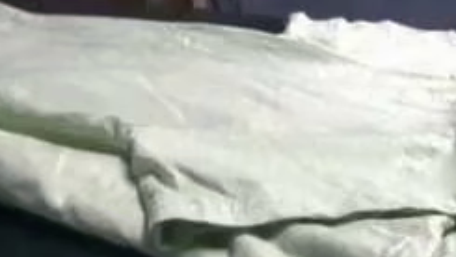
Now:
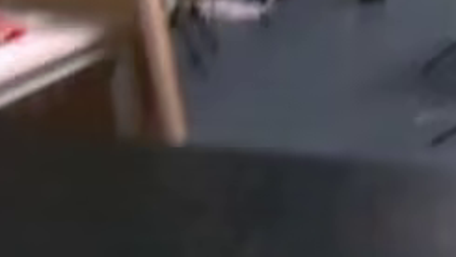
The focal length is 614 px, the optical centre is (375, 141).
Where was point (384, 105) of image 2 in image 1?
hidden
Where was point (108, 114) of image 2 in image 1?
hidden
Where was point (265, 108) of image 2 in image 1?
hidden
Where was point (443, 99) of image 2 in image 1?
out of view
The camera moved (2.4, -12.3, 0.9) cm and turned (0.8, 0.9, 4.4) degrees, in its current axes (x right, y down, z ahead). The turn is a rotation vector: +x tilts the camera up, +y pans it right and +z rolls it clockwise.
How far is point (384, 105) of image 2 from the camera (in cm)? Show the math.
Same point in image 1: hidden, so can't triangulate
Depth: about 315.9 cm
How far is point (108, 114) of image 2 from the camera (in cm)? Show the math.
Same point in image 1: hidden, so can't triangulate
Depth: about 128.6 cm
